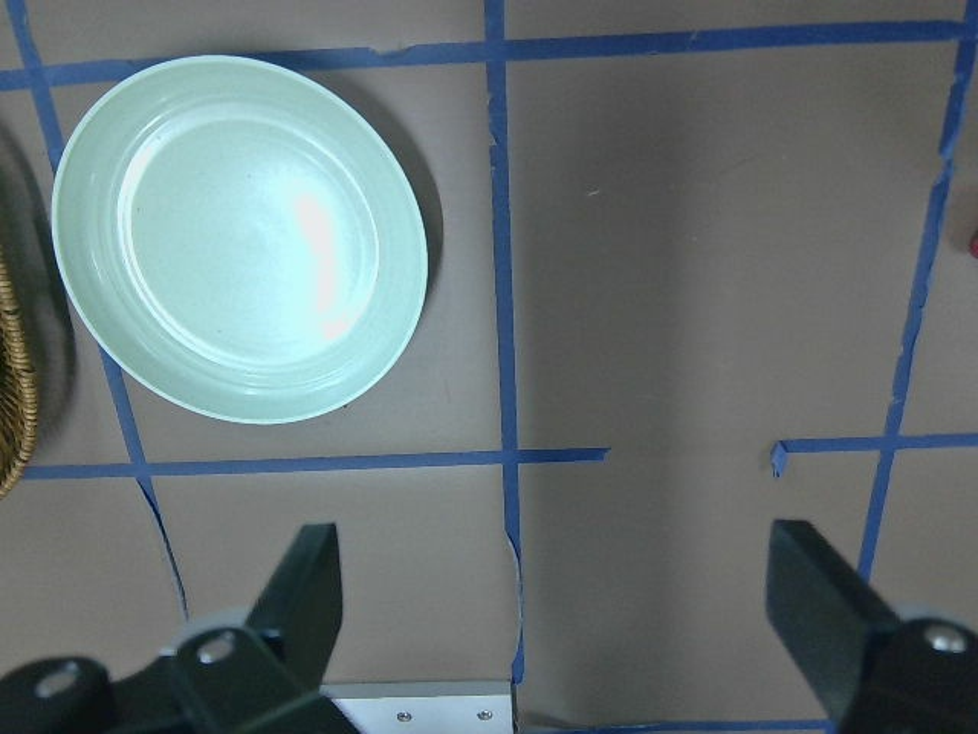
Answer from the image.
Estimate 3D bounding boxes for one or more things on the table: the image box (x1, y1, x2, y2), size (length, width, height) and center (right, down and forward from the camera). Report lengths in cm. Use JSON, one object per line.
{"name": "light green plate", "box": [52, 57, 426, 424], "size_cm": [19.0, 18.9, 2.3], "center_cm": [-13.1, -6.3, 39.1]}

